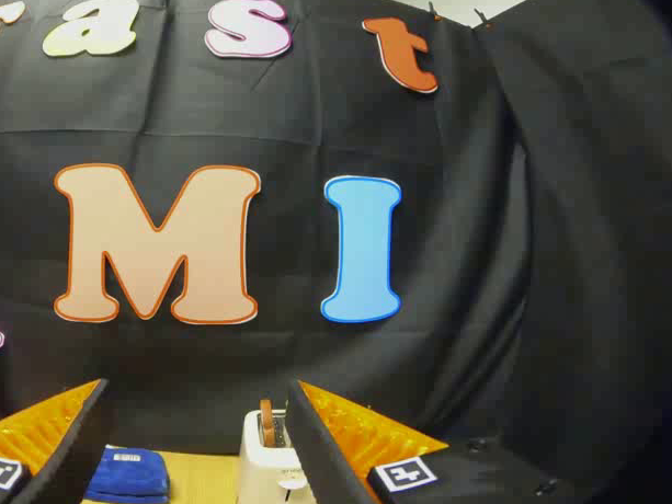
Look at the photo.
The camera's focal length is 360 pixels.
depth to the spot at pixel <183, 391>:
57.3 cm
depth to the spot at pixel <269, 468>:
36.7 cm
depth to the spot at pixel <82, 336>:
50.3 cm
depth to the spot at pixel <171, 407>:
56.3 cm
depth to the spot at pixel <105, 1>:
52.4 cm
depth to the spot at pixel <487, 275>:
78.6 cm
